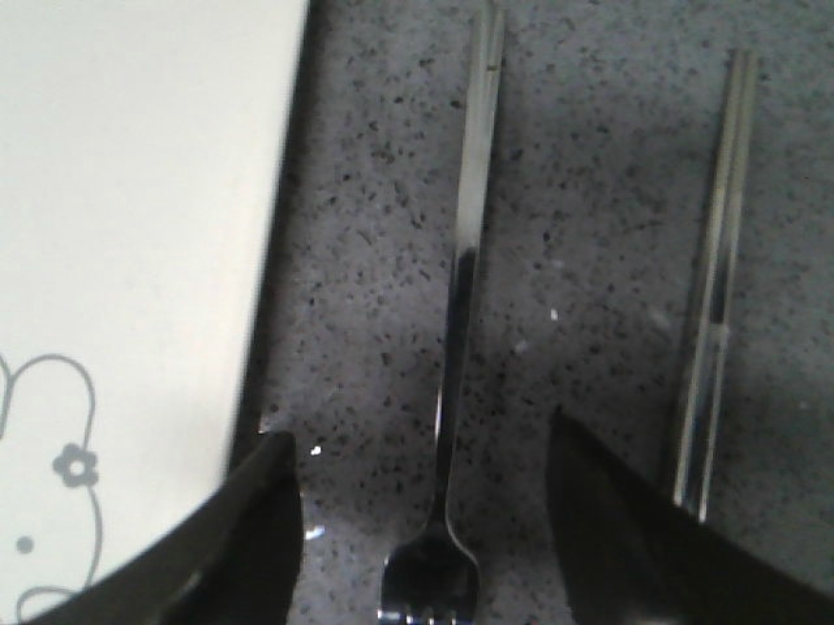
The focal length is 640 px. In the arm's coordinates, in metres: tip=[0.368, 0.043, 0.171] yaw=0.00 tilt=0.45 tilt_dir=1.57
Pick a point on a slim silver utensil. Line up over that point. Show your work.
Slim silver utensil: at (699, 404)
Spot straight below the gripper: (427, 436)
Error right in the image ~ 0.072 m
Error up in the image ~ 0.007 m
Image right, in the arm's axes = (cos(yaw), sin(yaw)) = (cos(0.00), sin(0.00)) = (1.000, 0.000)
Image up, in the arm's axes = (-sin(yaw), cos(yaw)) = (0.000, 1.000)
Move = error right * image right + error up * image up = 0.072 * (1.000, 0.000) + 0.007 * (0.000, 1.000) = (0.072, 0.007) m
New position = tip + move = (0.368, 0.043) + (0.072, 0.007) = (0.440, 0.050) m
Length of the move = sqrt(0.072**2 + 0.007**2) = 0.072 m
Lined up before moving (within 0.02 m)? 0.072 >= 0.02, so no
